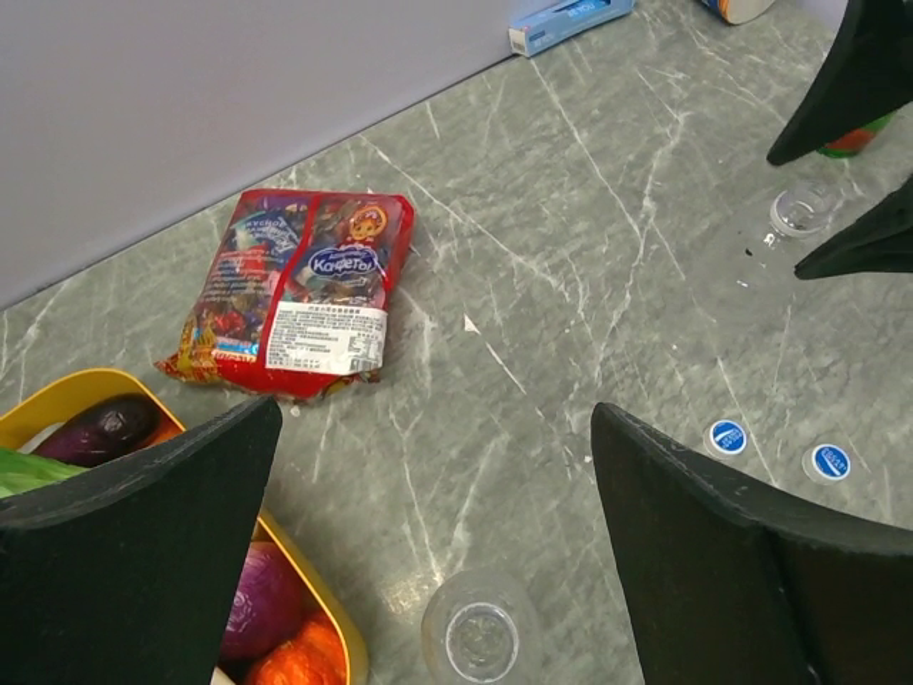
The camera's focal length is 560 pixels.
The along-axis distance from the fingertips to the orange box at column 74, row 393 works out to 14 centimeters.
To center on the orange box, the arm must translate left.
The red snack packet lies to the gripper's left.
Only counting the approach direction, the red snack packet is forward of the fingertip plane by 23 centimeters.
